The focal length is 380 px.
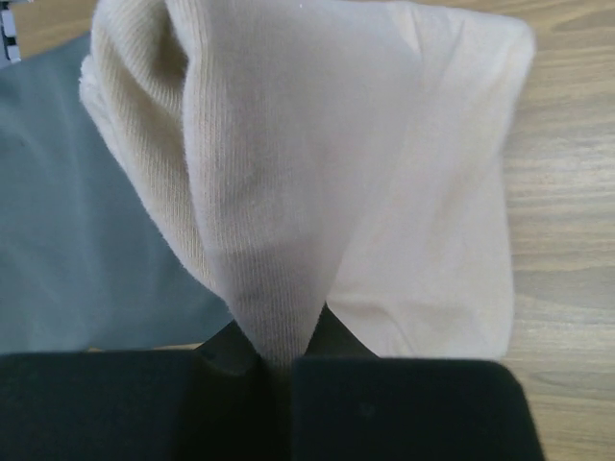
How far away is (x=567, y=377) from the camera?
0.267 metres

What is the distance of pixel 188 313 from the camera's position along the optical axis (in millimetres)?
227

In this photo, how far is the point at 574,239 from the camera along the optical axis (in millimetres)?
249

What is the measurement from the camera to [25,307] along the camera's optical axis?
0.870ft

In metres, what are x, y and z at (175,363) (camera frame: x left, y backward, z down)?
(0.012, -0.033, 0.011)

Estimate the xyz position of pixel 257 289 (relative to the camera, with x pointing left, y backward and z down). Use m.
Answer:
(0.011, -0.078, 0.011)

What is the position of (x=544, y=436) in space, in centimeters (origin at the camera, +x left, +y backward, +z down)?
(-17.6, -27.9, 15.1)

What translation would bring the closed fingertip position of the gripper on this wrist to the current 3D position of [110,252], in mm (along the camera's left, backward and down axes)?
(118, -85, -8)

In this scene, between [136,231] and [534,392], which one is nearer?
[136,231]

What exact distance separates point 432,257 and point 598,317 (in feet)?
0.402

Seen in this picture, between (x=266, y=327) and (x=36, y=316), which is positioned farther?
(x=36, y=316)

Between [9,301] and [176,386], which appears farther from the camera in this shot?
[9,301]

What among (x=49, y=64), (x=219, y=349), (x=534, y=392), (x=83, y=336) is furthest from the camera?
(x=534, y=392)

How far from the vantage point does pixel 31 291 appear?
0.260 m

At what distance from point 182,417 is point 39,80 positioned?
0.887 feet

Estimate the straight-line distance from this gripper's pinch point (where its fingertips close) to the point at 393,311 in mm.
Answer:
130

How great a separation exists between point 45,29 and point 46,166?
15.5 centimetres

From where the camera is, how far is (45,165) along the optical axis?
0.777ft

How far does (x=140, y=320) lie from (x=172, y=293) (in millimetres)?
32

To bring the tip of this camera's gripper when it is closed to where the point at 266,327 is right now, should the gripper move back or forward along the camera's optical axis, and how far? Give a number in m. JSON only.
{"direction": "back", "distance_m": 0.070}

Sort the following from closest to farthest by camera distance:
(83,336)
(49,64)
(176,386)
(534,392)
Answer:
(176,386), (49,64), (83,336), (534,392)

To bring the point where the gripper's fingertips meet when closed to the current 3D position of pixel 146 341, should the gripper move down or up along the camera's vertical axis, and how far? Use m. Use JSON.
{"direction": "down", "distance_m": 0.049}

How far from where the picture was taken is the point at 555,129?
240 millimetres

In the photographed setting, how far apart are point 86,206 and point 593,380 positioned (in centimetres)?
36.2

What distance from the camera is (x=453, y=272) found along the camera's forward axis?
0.824 ft

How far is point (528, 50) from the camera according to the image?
0.223 metres

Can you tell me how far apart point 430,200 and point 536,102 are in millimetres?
92
